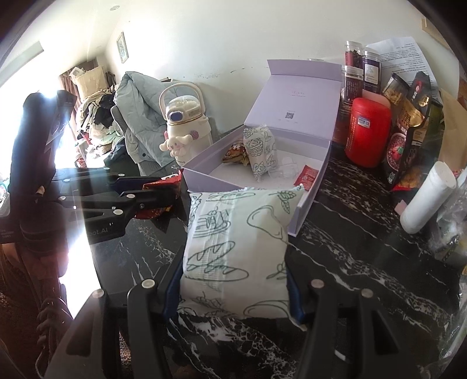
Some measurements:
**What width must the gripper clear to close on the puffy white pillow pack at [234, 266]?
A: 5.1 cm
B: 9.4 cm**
A

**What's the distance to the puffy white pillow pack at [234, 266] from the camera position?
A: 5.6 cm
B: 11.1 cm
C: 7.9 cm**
C

